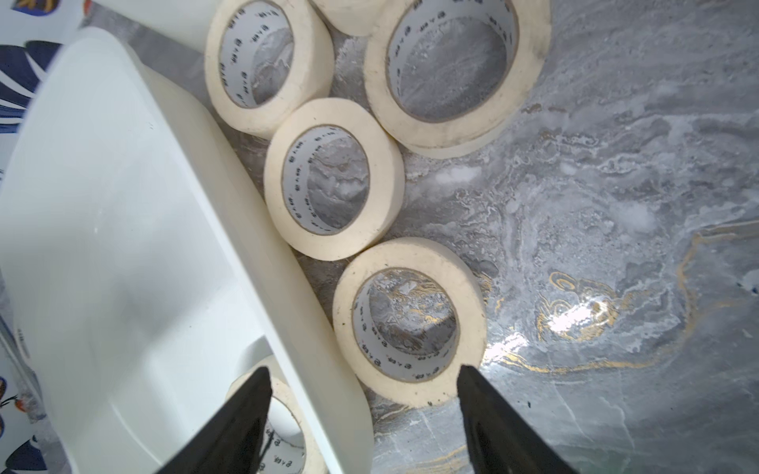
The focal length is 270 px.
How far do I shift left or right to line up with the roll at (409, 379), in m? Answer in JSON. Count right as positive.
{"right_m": 0.031}
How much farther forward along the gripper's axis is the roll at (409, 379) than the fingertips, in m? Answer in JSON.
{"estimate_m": 0.070}
